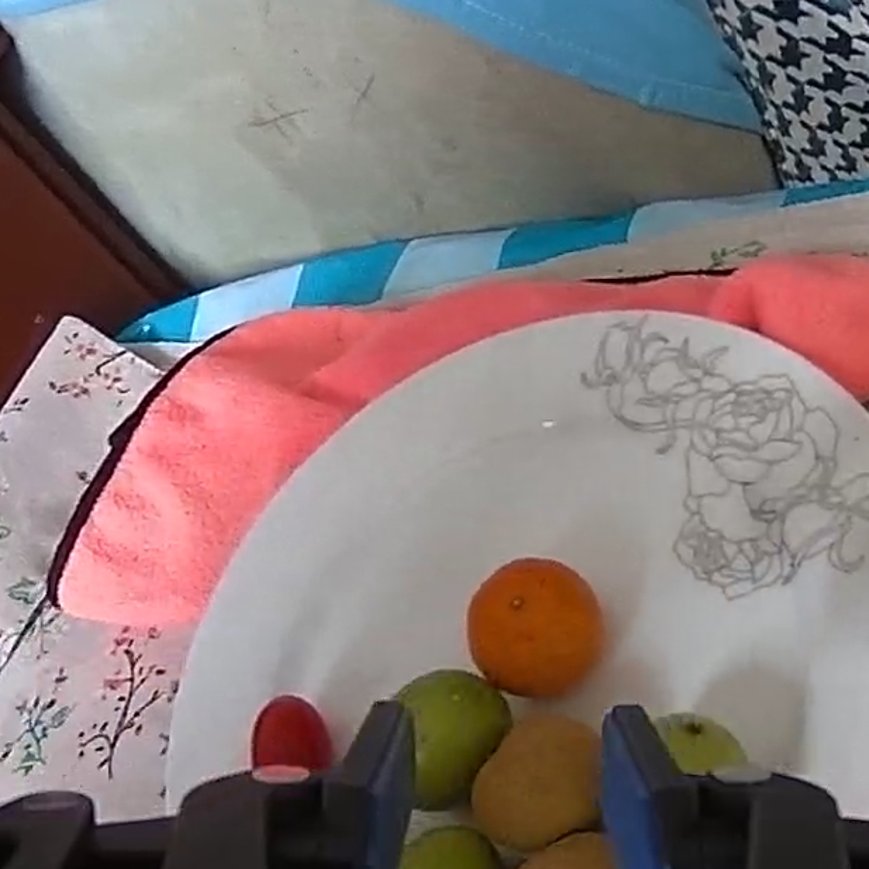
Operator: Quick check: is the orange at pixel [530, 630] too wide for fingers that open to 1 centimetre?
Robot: yes
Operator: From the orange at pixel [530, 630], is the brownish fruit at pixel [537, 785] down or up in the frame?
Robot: down
